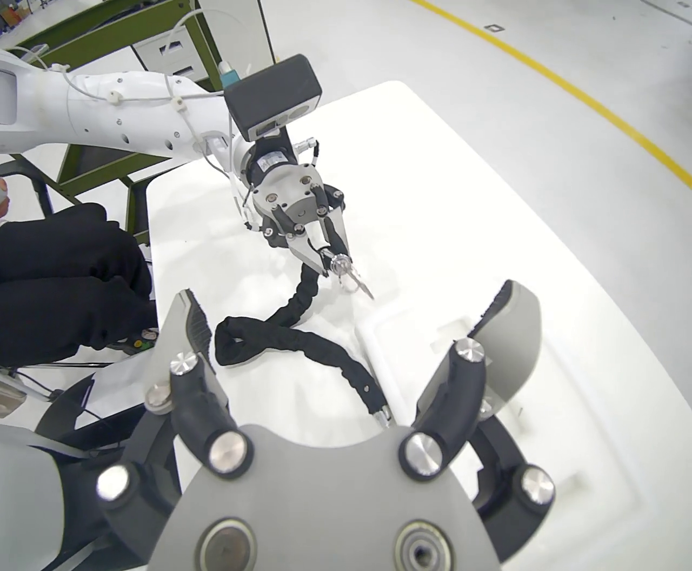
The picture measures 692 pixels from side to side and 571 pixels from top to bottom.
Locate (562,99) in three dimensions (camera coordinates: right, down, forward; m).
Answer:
(1.287, -0.989, 1.302)

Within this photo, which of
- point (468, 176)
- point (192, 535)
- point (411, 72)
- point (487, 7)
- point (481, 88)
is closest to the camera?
point (192, 535)

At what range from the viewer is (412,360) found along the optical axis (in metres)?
0.291

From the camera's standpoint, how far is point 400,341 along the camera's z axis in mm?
300

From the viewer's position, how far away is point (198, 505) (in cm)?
5.1

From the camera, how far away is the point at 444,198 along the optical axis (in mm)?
411

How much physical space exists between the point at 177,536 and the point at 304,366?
0.304m

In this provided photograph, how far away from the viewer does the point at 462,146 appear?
1.477 feet

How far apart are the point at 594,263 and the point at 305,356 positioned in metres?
1.202

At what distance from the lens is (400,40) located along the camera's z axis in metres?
1.780

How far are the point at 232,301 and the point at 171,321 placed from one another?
315 mm

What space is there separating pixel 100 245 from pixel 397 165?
2.281 ft

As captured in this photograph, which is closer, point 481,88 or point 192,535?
point 192,535

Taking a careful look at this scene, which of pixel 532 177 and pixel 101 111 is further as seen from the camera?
pixel 532 177

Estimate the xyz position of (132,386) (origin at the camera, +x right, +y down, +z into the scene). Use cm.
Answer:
(-50.5, 27.7, 62.5)

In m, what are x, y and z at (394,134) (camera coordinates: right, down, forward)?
(0.115, -0.271, 0.485)

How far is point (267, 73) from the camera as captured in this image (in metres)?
0.180

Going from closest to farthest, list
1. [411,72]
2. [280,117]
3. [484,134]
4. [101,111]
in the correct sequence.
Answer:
1. [280,117]
2. [101,111]
3. [484,134]
4. [411,72]

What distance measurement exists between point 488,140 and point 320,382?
4.829ft

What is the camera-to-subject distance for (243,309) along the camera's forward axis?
15.32 inches

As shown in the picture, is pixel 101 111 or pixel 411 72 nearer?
pixel 101 111

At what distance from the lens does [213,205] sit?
1.585 ft

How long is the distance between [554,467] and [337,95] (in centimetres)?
191.8
